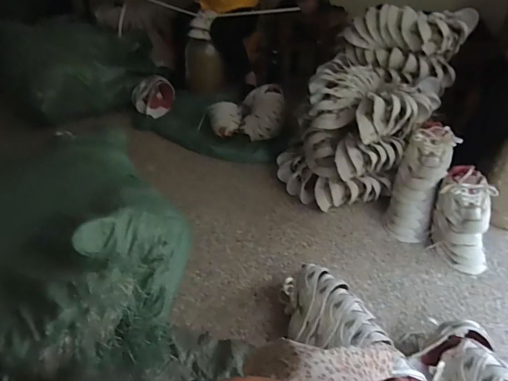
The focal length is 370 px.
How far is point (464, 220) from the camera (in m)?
1.11
